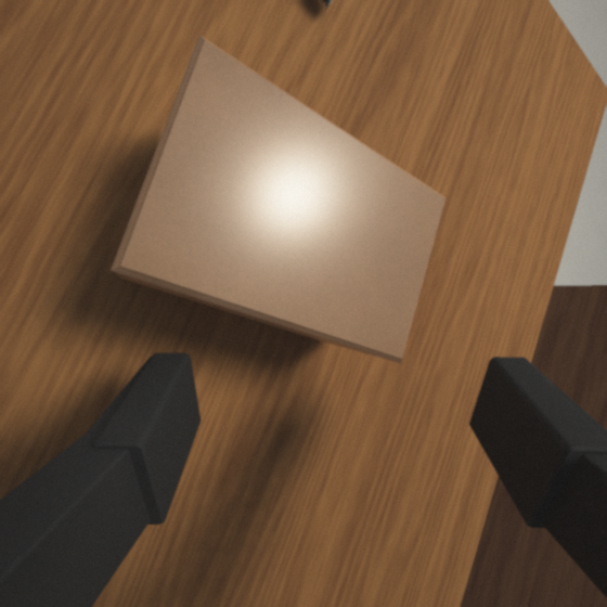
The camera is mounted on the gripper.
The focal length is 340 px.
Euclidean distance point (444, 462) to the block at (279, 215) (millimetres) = 157
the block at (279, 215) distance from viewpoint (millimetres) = 78
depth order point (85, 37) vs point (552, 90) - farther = point (552, 90)
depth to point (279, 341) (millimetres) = 128
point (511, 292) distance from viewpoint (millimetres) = 189
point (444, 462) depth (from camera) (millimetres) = 170
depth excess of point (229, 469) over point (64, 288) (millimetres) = 23
